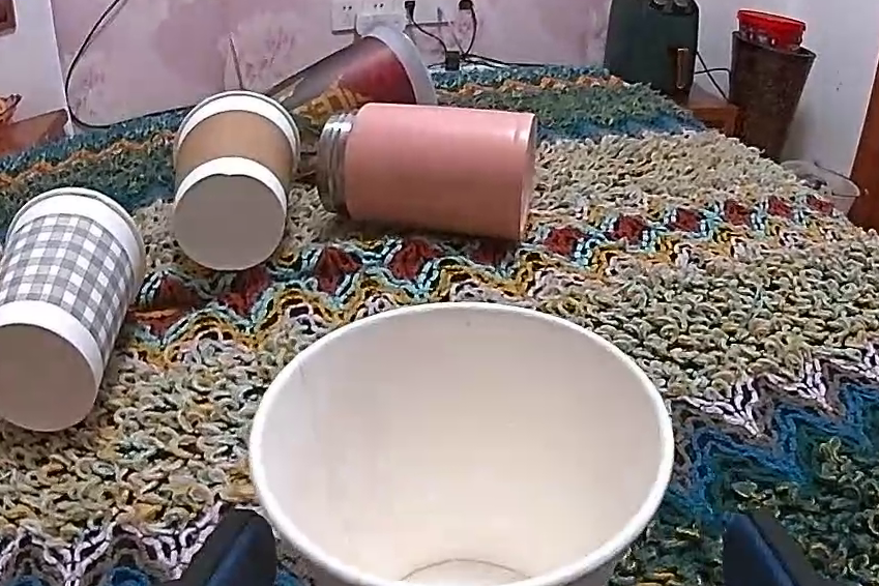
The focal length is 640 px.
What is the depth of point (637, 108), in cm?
50.7
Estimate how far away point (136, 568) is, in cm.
16.7
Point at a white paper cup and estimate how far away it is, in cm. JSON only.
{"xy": [74, 254], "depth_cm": 20.3}
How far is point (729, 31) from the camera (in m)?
1.743
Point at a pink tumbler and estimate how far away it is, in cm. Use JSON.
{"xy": [441, 169], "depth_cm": 28.7}
